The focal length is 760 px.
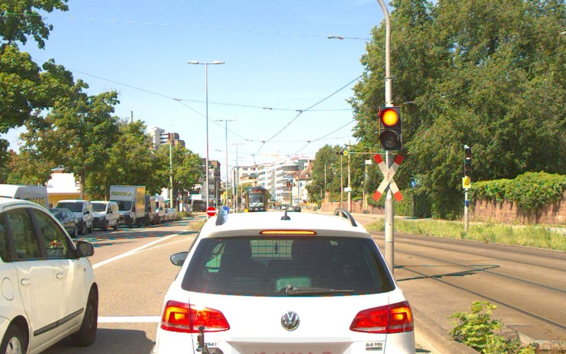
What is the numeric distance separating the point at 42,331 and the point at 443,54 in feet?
175

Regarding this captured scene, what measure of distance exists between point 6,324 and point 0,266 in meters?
0.42

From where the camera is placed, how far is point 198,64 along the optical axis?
49.1 metres

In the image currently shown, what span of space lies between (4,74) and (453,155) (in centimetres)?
3062

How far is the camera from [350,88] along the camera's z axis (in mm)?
60045

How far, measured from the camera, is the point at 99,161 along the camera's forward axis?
55965 millimetres

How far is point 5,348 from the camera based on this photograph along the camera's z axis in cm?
532

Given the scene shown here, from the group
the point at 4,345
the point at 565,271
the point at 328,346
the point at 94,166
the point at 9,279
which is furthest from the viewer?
the point at 94,166

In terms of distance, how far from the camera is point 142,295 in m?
12.7

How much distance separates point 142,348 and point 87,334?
0.60 metres

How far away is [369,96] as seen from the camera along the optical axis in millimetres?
59091

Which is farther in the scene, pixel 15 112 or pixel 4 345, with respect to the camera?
pixel 15 112

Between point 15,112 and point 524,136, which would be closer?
point 15,112

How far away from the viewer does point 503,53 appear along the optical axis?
50.0m

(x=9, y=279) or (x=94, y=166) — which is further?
(x=94, y=166)

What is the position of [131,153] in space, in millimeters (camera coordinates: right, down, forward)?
(-13163, -1955, 65791)

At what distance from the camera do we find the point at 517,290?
39.3ft

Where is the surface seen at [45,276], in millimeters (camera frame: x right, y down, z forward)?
(-2028, 810, 6449)

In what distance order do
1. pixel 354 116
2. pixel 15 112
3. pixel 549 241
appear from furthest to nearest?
pixel 354 116 → pixel 15 112 → pixel 549 241

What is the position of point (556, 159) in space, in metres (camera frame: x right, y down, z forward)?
(20.22, -1.24, 56.62)

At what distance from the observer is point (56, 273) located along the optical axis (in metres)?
6.73

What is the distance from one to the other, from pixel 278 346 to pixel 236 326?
348 millimetres

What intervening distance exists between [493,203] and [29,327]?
43.5m
